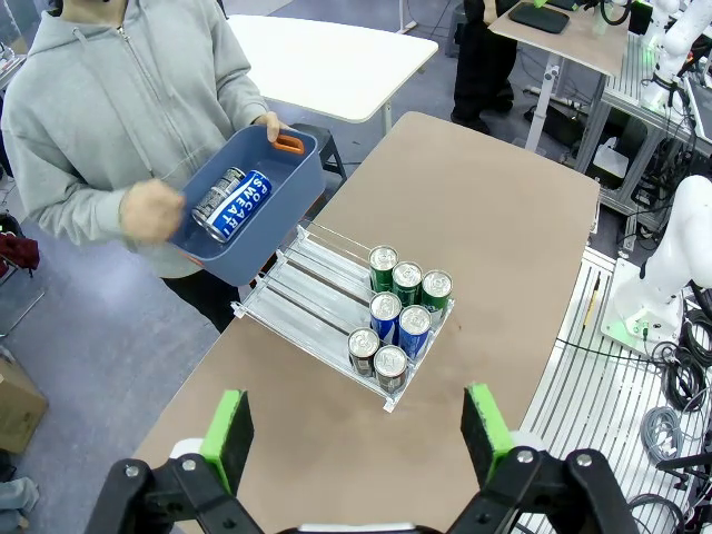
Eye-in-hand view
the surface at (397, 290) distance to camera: 0.688 m
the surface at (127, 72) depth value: 0.520 m
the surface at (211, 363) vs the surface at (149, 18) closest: The surface at (149, 18)
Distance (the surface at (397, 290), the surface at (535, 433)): 0.454 m
